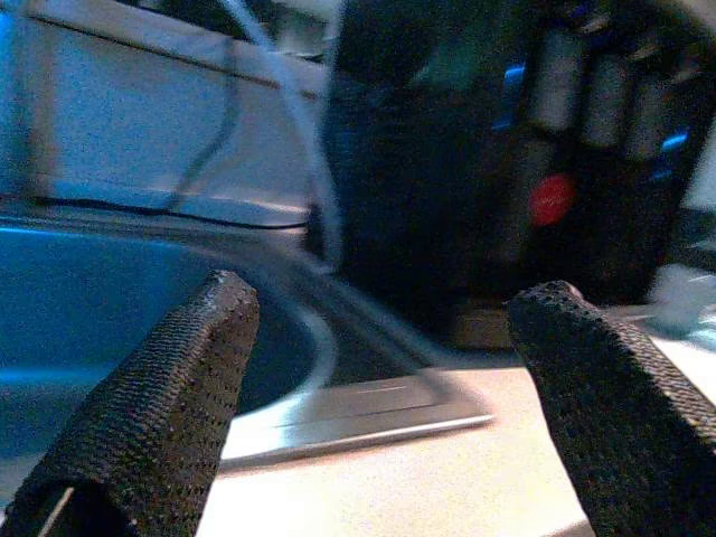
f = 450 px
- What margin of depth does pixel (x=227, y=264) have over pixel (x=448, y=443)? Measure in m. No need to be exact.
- Close to 0.23 m.
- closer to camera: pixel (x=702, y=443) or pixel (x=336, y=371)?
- Pixel (x=702, y=443) is closest.
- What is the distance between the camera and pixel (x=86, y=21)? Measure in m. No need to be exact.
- I'd estimate 0.45 m.
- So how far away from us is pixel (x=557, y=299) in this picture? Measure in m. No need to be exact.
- Maybe 0.09 m.
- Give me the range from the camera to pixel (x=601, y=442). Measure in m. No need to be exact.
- Estimated at 0.07 m.
